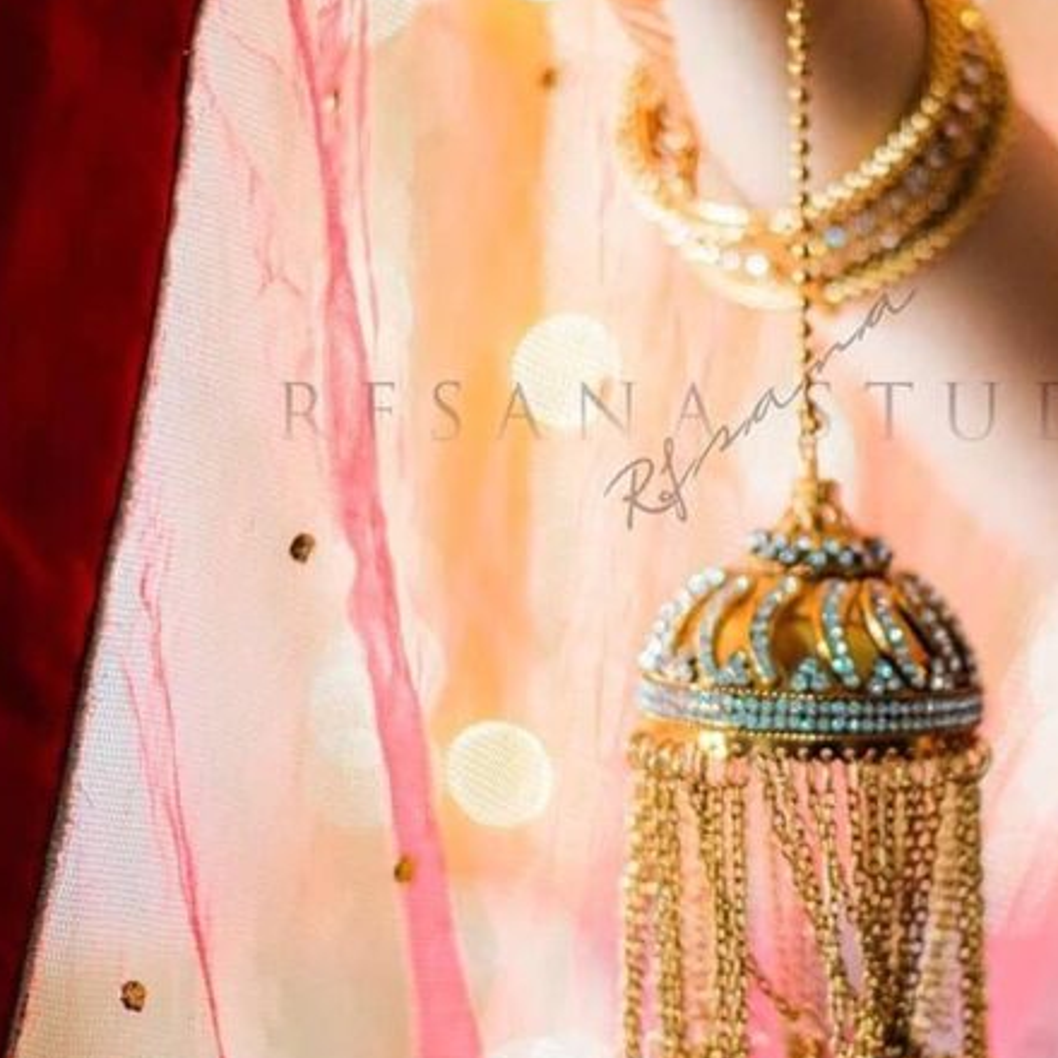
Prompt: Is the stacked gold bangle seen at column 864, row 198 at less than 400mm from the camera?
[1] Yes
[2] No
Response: [2]

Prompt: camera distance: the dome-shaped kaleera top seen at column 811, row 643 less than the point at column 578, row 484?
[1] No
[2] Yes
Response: [2]

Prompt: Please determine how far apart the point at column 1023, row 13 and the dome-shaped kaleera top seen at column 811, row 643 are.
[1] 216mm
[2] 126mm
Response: [1]

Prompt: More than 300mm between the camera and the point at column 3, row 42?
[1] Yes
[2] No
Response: [1]

